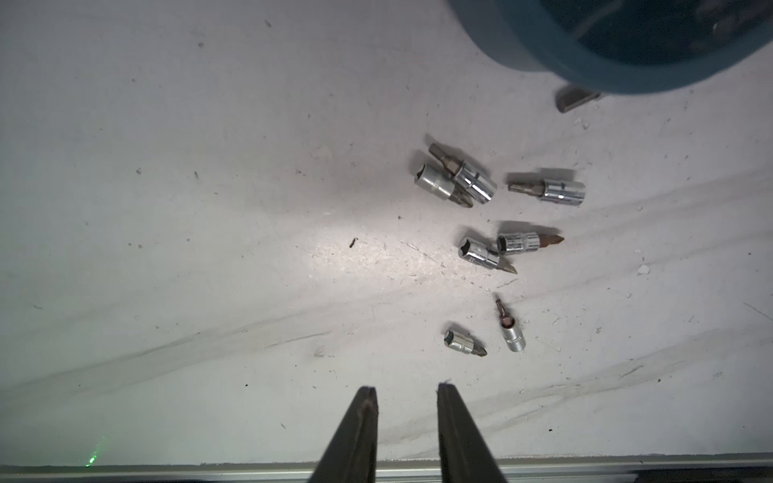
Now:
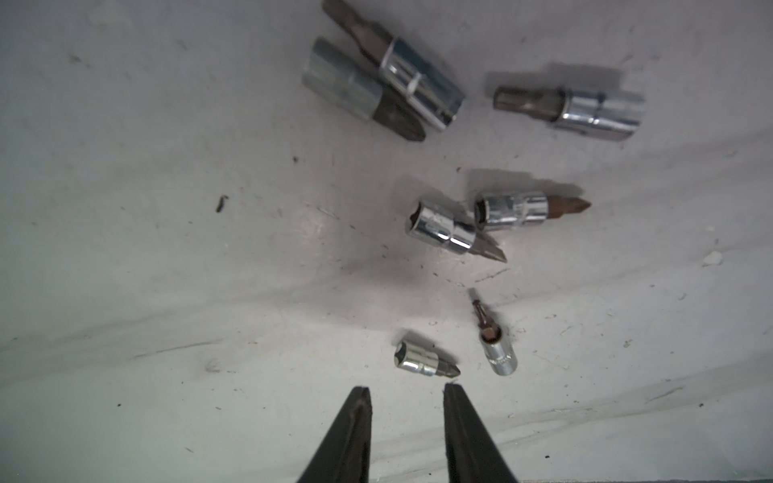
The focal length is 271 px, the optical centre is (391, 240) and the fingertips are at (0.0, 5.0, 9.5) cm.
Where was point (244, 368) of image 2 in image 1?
[340, 353]
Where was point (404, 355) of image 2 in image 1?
[452, 339]
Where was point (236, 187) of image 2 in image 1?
[363, 233]
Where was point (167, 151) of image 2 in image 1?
[331, 215]
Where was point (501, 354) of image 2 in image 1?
[515, 336]
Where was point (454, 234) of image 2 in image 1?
[487, 257]
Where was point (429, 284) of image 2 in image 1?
[468, 289]
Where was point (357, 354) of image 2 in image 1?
[417, 341]
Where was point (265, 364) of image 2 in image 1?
[355, 350]
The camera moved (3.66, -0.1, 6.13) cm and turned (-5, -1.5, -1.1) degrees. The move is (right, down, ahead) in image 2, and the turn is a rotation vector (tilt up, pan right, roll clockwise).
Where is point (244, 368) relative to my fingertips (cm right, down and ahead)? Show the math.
Same point in image 1: (340, 353)
Lens distortion: small
Corrected for the turn = (340, 353) rotated by (5, 1.5, 1.1) degrees = (347, 325)
Disparity in x = 347 − 244 = 103 px
Pixels from centre = 347 − 391 = -44 px
Depth = (focal length × move right − pixels from centre × move ahead) ÷ disparity = (271 × 3.66 − (-44) × 6.13) ÷ 103 = (991.86 − (-269.72)) ÷ 103 = 1261.58 ÷ 103 = 12.2 cm
Right of the camera ≈ -6.6 cm
Down from the camera ≈ 5.4 cm
From the fingertips = (right, down, depth) − fingertips = (-6.6, 5.4, 12.2) − (0.0, 5.0, 9.5) = (-6.6, 0.4, 2.7) cm
Would closing now pinch that exact spot? no
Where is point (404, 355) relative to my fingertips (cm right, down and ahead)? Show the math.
Same point in image 1: (452, 339)
Lens distortion: small
Corrected for the turn = (452, 339) rotated by (5, 1.5, 1.1) degrees = (456, 315)
Disparity in x = 456 − 404 = 52 px
Pixels from centre = 456 − 391 = 65 px
Depth = (focal length × move right − pixels from centre × move ahead) ÷ disparity = (271 × 3.66 − 65 × 6.13) ÷ 52 = (991.86 − 398.45) ÷ 52 = 593.41 ÷ 52 = 11.4 cm
Right of the camera ≈ 0.5 cm
Down from the camera ≈ 4.6 cm
From the fingertips = (right, down, depth) − fingertips = (0.5, 4.6, 11.4) − (0.0, 5.0, 9.5) = (0.5, -0.4, 1.9) cm
Would closing now pinch that exact spot? no
